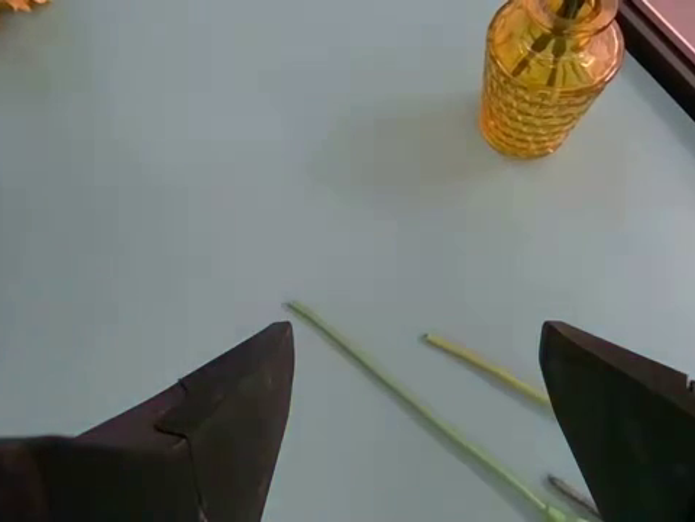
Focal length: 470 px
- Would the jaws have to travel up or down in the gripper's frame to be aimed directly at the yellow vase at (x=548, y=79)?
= up
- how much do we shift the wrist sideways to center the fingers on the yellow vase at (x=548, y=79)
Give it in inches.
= 2.9 right
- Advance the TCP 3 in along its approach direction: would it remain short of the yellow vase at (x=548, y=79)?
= yep
